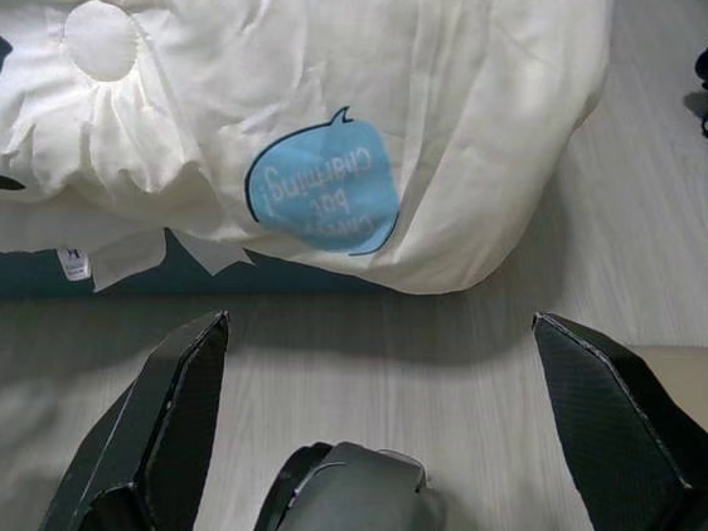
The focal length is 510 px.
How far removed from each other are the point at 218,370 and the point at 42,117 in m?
0.221

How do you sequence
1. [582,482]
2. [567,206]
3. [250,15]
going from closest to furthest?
[582,482] < [250,15] < [567,206]

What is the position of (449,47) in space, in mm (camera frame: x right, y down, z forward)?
(44, -102, 235)

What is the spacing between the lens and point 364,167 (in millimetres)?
250

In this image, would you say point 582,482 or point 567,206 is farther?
point 567,206

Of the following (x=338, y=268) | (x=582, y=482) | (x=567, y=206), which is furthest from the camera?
(x=567, y=206)

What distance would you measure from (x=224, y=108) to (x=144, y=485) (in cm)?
19.8

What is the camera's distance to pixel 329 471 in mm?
231

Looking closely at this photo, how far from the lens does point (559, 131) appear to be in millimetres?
250

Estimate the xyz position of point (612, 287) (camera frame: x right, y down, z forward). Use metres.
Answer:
(0.307, 0.026, 0.606)

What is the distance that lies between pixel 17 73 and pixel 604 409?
11.38 inches

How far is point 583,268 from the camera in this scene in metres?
0.624

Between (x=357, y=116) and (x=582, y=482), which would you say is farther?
(x=357, y=116)

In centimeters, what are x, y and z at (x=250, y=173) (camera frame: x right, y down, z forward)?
(-5.2, -4.7, 25.3)

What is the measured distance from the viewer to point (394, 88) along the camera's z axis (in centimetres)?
24.2

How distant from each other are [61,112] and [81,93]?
0.054 ft

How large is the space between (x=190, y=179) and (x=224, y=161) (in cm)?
2.1

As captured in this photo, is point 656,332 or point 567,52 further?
point 656,332

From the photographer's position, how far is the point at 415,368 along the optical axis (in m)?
0.558

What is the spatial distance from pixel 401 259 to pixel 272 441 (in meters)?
0.327

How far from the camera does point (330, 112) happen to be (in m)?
0.241

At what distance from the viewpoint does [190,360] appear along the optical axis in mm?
84

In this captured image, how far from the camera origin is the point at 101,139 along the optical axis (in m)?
0.252
